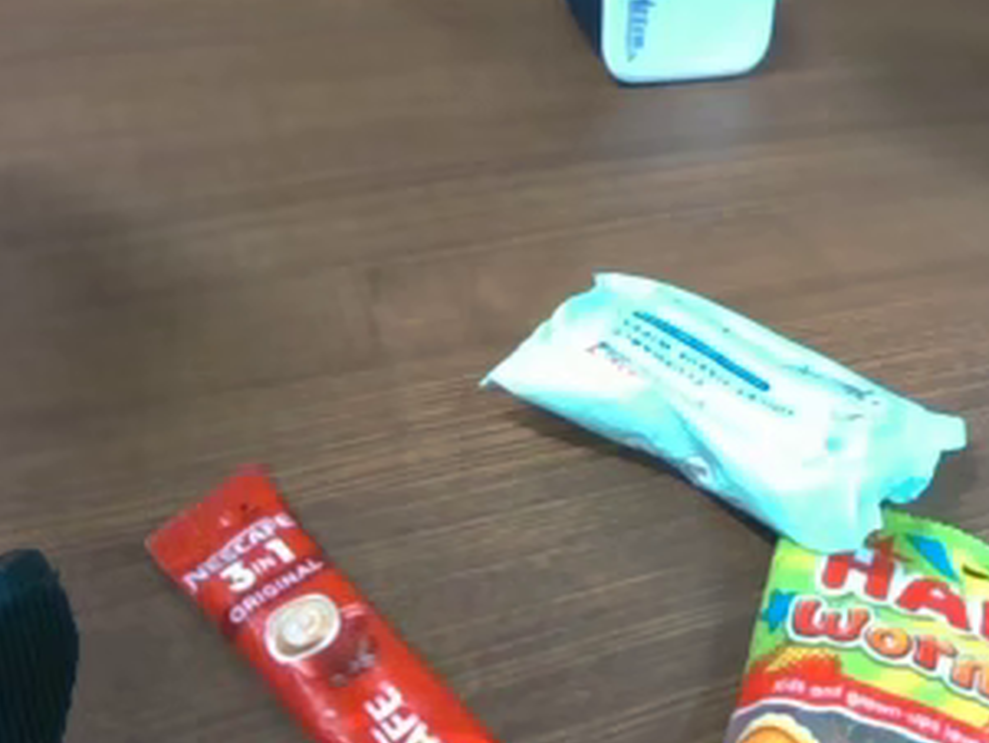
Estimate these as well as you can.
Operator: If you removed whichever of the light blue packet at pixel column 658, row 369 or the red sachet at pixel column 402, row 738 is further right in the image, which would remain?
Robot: the red sachet
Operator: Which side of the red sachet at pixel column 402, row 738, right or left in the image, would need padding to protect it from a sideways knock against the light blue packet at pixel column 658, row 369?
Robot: right
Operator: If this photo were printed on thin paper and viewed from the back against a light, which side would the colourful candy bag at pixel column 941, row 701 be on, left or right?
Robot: left
